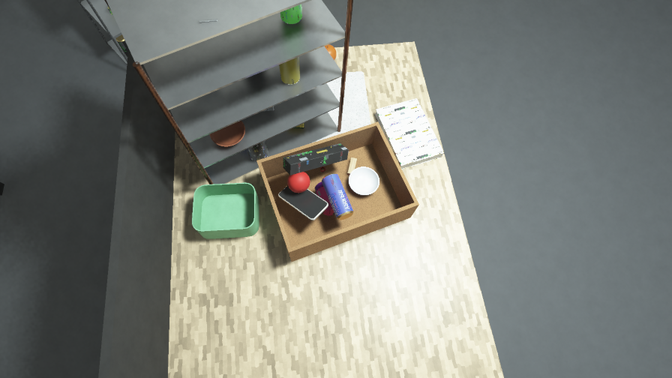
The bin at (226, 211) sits one hundred twenty-four centimetres from the camera.
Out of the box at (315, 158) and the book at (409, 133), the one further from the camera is the book.
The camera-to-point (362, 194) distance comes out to one hundred twenty-five centimetres.
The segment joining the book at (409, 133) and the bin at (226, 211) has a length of sixty-six centimetres.
